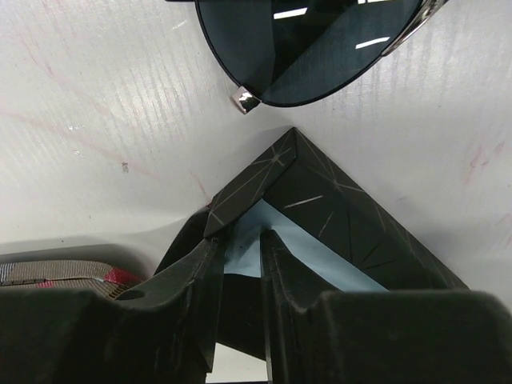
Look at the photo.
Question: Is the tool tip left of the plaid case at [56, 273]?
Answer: No.

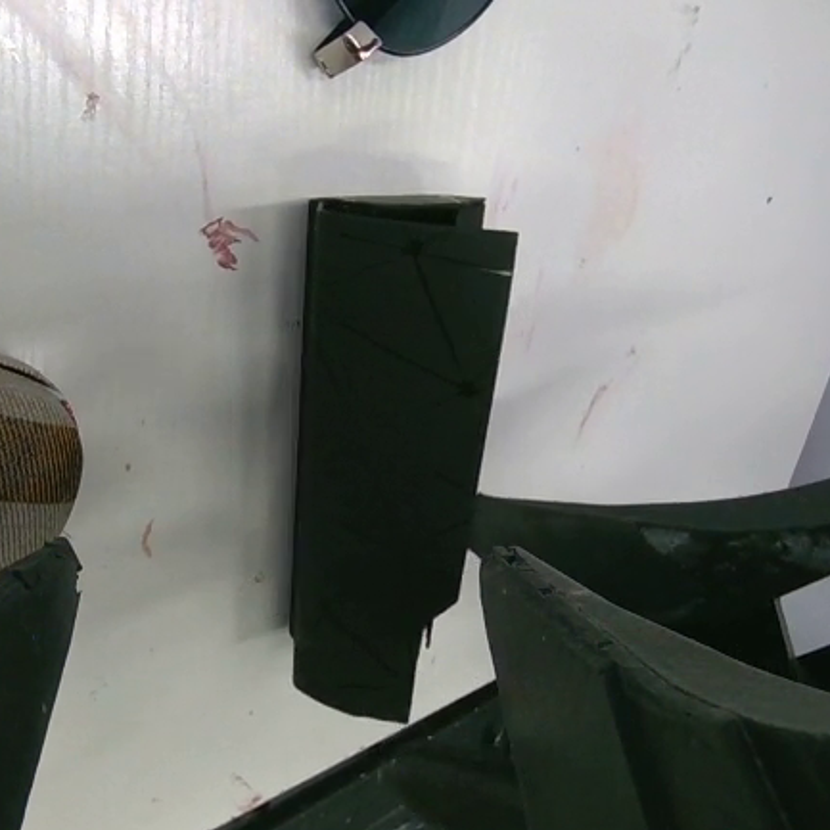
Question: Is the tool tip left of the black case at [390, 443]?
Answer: Yes.

